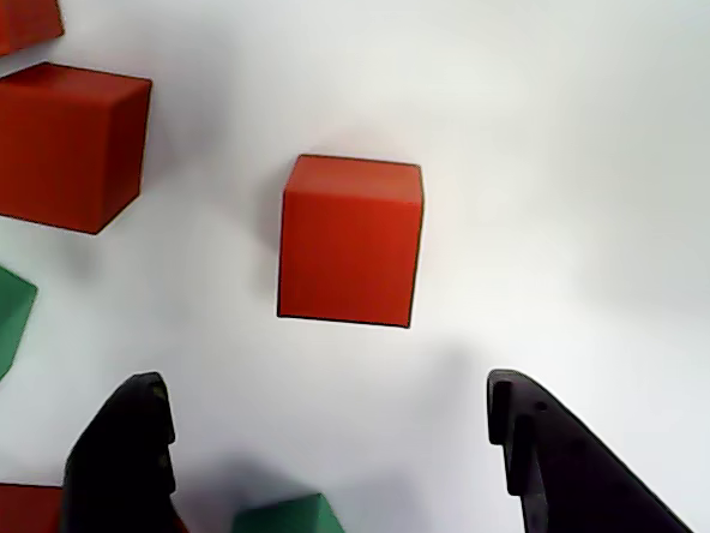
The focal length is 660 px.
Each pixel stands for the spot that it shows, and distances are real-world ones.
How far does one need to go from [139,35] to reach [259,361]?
63 millimetres

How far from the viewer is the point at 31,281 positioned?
0.120m

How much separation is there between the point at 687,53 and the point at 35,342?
5.53 inches

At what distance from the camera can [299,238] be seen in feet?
0.300

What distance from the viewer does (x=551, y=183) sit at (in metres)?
0.103

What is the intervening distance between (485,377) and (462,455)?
1.9cm

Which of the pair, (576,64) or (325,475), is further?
(325,475)

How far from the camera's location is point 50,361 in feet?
0.419

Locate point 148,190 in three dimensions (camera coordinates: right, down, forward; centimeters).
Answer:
(-3.7, -1.3, 11.0)

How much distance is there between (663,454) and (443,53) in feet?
0.303

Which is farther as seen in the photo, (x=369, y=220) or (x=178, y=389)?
(x=178, y=389)

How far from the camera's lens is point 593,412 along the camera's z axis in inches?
4.61

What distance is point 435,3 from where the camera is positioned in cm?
9.4

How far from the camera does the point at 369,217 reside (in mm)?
90

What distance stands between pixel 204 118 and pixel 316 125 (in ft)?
0.063

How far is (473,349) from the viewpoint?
0.379 ft

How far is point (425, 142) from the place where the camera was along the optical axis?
0.103 meters

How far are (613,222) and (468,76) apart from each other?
35 millimetres

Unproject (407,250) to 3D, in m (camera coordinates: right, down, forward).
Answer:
(0.007, -0.002, 0.091)

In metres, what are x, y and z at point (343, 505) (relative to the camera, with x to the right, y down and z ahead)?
(-0.003, 0.052, 0.134)
